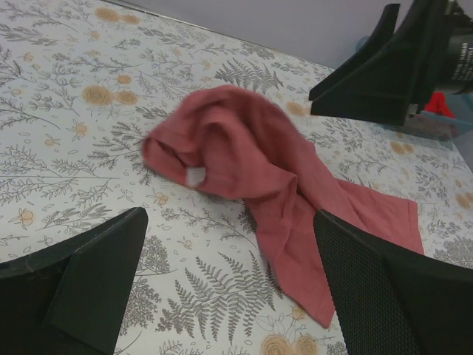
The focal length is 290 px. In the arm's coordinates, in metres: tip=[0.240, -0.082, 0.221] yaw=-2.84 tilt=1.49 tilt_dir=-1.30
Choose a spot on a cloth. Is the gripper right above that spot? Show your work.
Cloth: pixel (225, 129)
Where the gripper would land: (155, 299)
Error right in the picture: about 0.035 m
Error up in the picture: about 0.167 m
Picture right, in the arm's axes = (cos(yaw), sin(yaw)) = (cos(-2.84), sin(-2.84)) = (-0.955, -0.297)
Picture up, in the arm's axes = (-sin(yaw), cos(yaw)) = (0.297, -0.955)
Move = error right * picture right + error up * picture up = 0.035 * (-0.955, -0.297) + 0.167 * (0.297, -0.955) = (0.016, -0.170) m
Target = tip + move = (0.240, -0.082) + (0.016, -0.170) = (0.256, -0.252) m
Length of the move = sqrt(0.016^2 + (-0.170)^2) = 0.171 m
Lined up (within 0.02 m)? 0.171 >= 0.02, so no
